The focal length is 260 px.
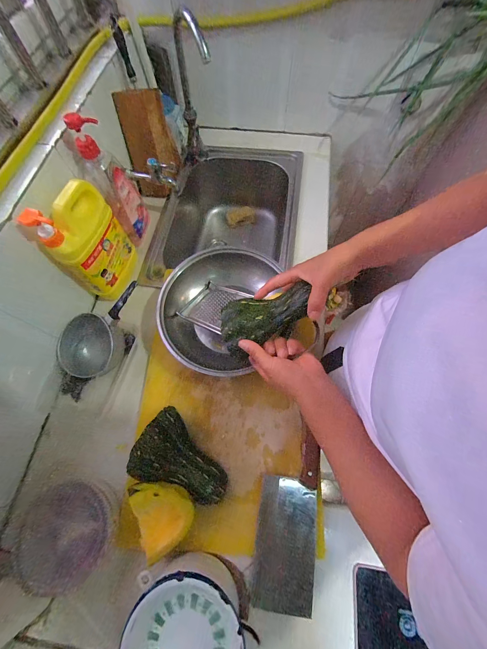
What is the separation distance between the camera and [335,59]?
68.3 cm

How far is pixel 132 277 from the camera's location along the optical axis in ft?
2.091

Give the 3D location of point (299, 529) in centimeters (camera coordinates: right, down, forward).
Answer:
(9.3, 34.2, 43.1)

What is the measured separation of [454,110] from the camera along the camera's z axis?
2.282 ft

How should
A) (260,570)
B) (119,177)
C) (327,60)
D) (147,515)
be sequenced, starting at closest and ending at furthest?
(147,515) → (260,570) → (119,177) → (327,60)

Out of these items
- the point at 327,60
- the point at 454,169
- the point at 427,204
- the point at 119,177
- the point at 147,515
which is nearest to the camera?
the point at 427,204

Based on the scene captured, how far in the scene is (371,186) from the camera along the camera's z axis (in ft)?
2.985

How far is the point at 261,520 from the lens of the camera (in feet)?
1.436

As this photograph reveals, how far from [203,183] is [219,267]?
42.9 cm

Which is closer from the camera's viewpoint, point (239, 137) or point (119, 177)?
point (119, 177)

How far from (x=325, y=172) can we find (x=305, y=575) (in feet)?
3.164

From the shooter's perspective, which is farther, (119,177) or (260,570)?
(119,177)

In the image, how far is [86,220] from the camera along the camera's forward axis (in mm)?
478

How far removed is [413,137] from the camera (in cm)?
76.7

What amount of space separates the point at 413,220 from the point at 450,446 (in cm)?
28.2

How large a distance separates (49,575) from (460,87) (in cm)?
132.0

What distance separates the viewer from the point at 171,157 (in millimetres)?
738

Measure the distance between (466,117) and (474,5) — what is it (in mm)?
230

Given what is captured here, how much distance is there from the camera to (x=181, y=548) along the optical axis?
0.411m

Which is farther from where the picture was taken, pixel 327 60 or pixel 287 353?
pixel 327 60

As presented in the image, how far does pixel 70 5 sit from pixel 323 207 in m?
0.758

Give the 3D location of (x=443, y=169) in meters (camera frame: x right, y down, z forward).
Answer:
(0.621, -0.483, 0.802)

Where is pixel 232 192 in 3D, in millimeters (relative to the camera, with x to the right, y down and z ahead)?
(-37, -445, 872)
